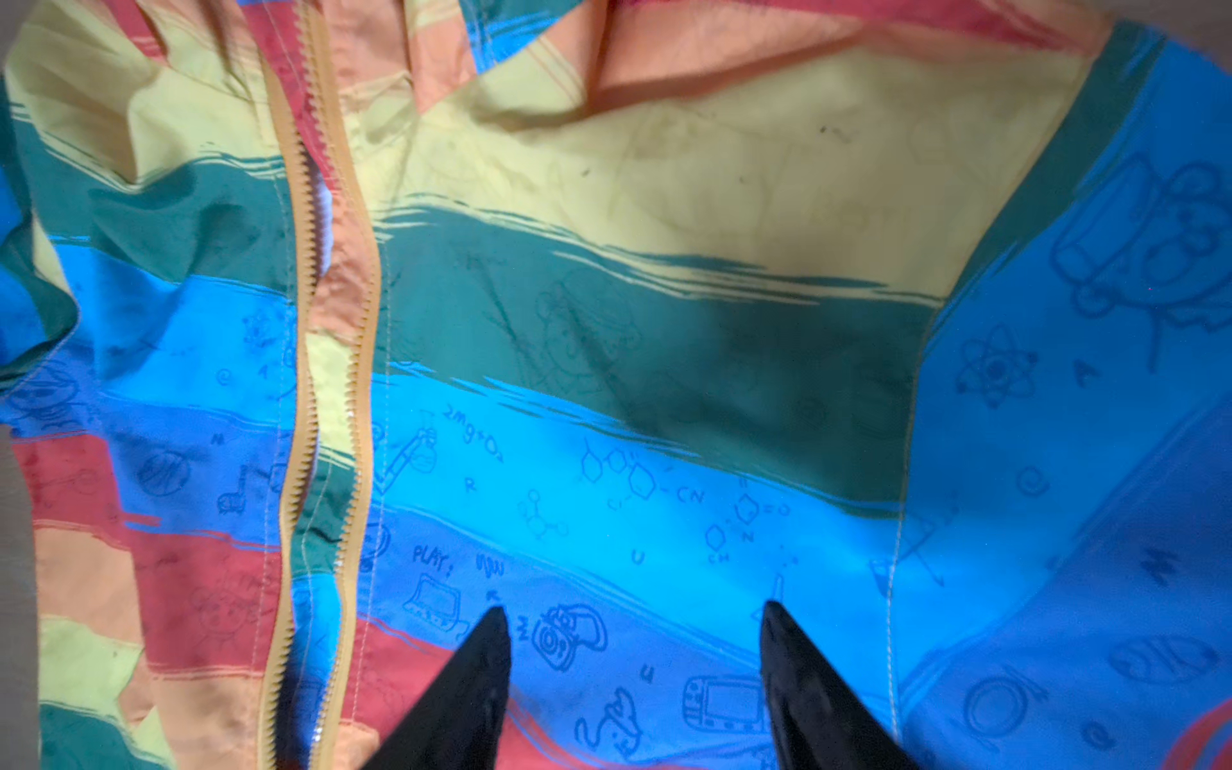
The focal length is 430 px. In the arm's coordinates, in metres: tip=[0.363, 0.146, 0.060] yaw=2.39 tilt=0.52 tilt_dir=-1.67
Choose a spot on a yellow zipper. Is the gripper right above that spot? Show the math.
Yellow zipper: at (305, 401)
Spot straight below the gripper: (663, 541)
Error right in the picture ≈ -0.157 m
Error up in the picture ≈ 0.037 m
Picture right, in the arm's axes = (cos(yaw), sin(yaw)) = (cos(2.39), sin(2.39)) = (-0.731, 0.683)
Picture up, in the arm's axes = (-sin(yaw), cos(yaw)) = (-0.683, -0.731)
Move = error right * picture right + error up * picture up = -0.157 * (-0.731, 0.683) + 0.037 * (-0.683, -0.731) = (0.089, -0.134) m
Goal = tip + move = (0.363, 0.146) + (0.089, -0.134) = (0.452, 0.012) m
Distance to move = sqrt(0.089^2 + (-0.134)^2) = 0.161 m
Lined up (within 0.02 m)? 0.161 >= 0.02, so no
